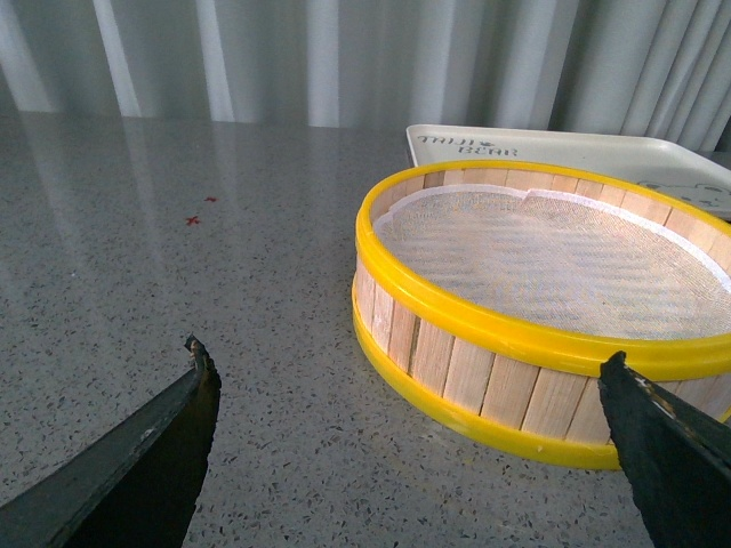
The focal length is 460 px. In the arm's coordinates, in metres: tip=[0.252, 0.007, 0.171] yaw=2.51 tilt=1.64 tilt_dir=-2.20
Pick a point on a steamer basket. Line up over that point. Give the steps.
Steamer basket: pixel (457, 364)
Spot straight below the gripper: below the picture
Offset right in the picture ~ 0.033 m
Offset up in the picture ~ 0.080 m
Picture right, in the arm's axes = (cos(yaw), sin(yaw)) = (cos(2.51), sin(2.51)) = (-0.807, 0.590)
Picture up, in the arm's axes = (-sin(yaw), cos(yaw)) = (-0.590, -0.807)
Move = offset right * picture right + offset up * picture up = 0.033 * (-0.807, 0.590) + 0.080 * (-0.590, -0.807) = (-0.074, -0.045) m
Goal = tip + move = (0.252, 0.007) + (-0.074, -0.045) = (0.178, -0.038) m
Length of the move = sqrt((-0.074)**2 + (-0.045)**2) = 0.087 m
Lined up before the move (within 0.02 m)? 0.087 >= 0.02, so no
